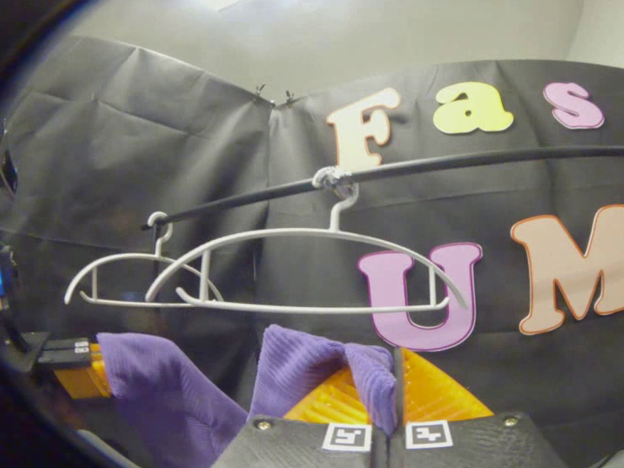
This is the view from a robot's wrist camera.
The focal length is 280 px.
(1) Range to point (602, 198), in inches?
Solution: 13.8
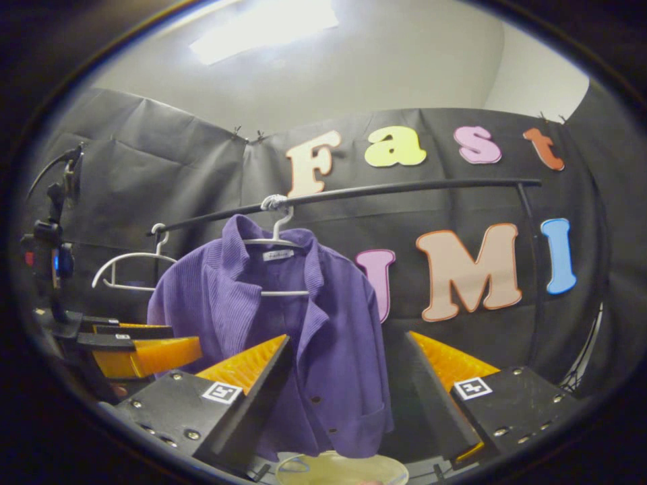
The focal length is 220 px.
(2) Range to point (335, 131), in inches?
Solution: 35.1
